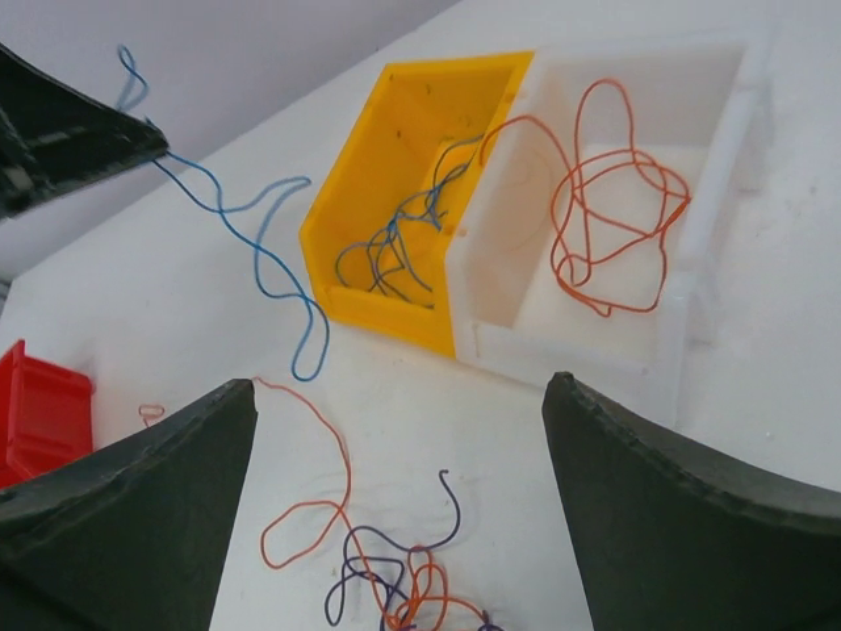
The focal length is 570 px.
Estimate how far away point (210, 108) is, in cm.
62.7
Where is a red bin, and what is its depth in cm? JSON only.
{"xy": [19, 420], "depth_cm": 48.5}
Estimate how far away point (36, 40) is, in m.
0.553
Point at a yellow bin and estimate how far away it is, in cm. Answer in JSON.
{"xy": [439, 101], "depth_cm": 39.6}
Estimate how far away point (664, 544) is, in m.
0.083
